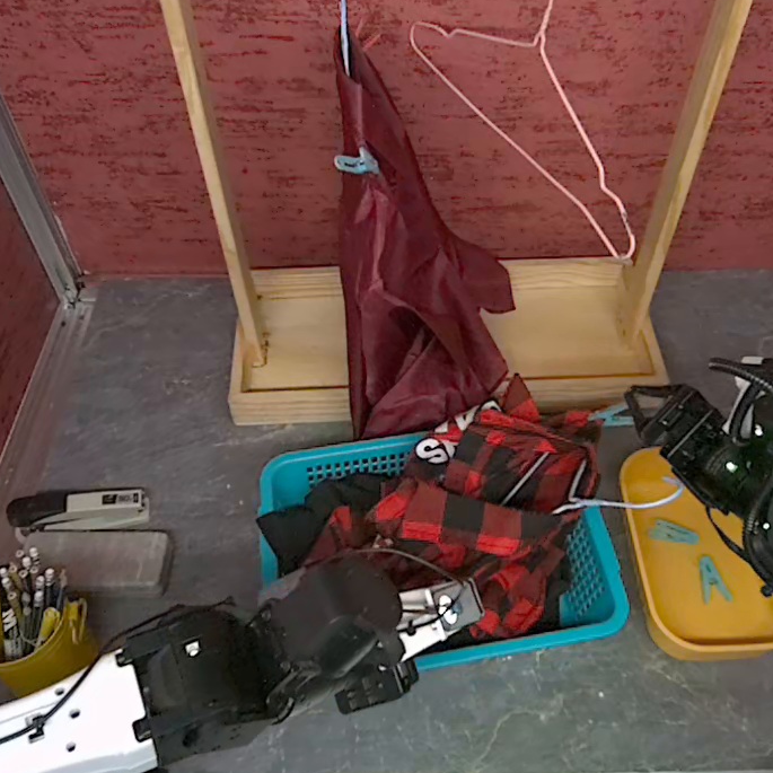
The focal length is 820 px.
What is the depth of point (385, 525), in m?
0.780
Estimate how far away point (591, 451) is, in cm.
80.5
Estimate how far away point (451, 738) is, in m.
0.830
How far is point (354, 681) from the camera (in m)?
0.605
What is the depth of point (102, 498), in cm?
94.8
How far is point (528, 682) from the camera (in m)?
0.866
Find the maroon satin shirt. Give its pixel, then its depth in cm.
(419, 351), 95.7 cm
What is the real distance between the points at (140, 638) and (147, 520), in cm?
48.7
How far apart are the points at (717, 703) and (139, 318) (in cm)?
89.8
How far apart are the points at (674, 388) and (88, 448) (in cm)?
72.3
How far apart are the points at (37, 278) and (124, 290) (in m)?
0.124
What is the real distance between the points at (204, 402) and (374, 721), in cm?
47.3
